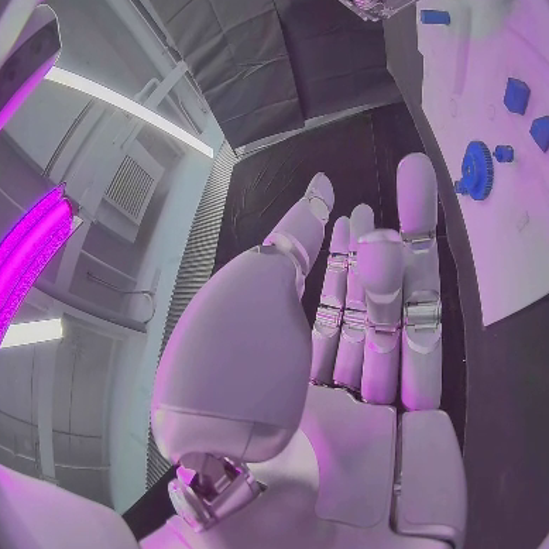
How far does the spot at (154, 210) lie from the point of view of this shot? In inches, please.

The spot at (154, 210) lies at roughly 82.8 inches from the camera.

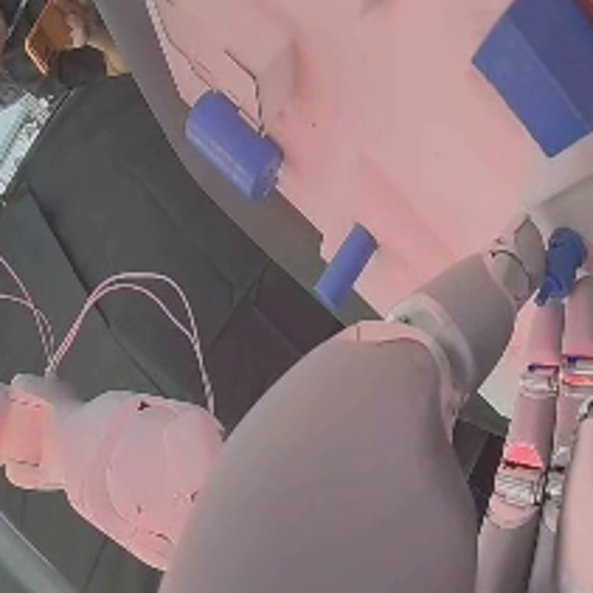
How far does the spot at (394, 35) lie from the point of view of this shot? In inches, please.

The spot at (394, 35) lies at roughly 4.0 inches from the camera.

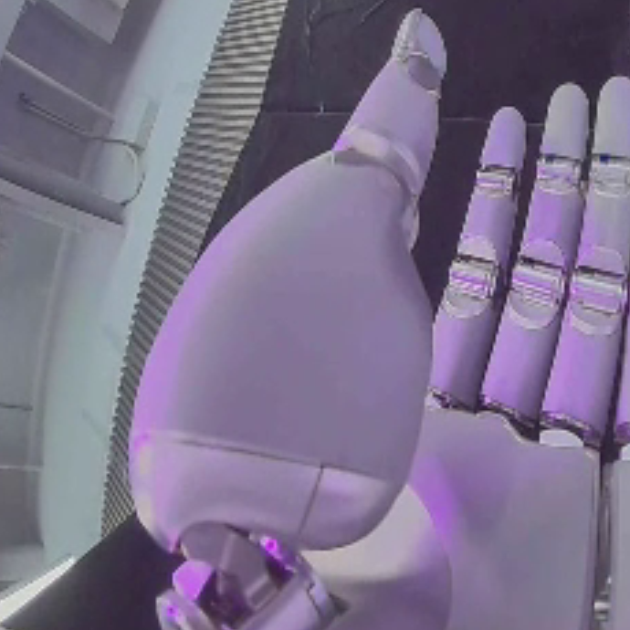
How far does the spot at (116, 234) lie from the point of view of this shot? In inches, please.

The spot at (116, 234) lies at roughly 69.7 inches from the camera.

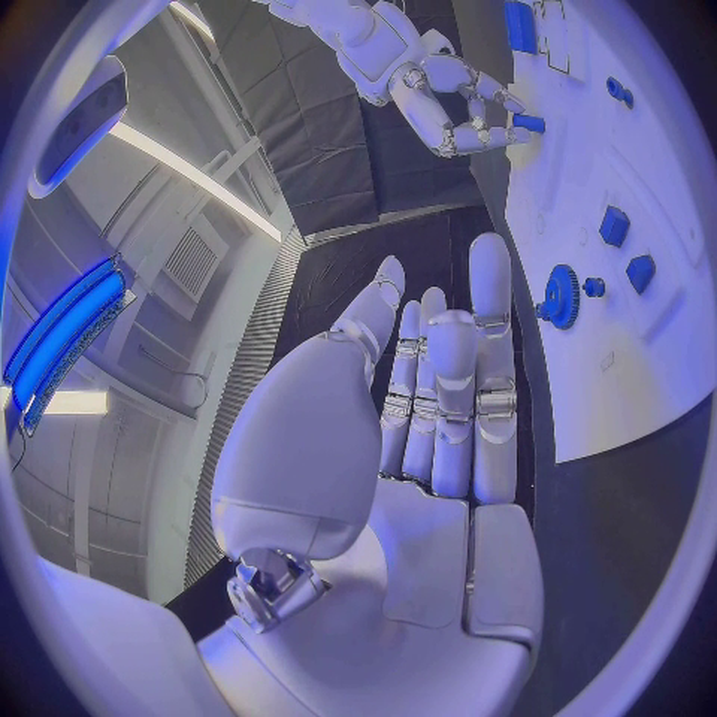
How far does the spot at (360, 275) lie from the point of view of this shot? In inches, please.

The spot at (360, 275) lies at roughly 44.5 inches from the camera.

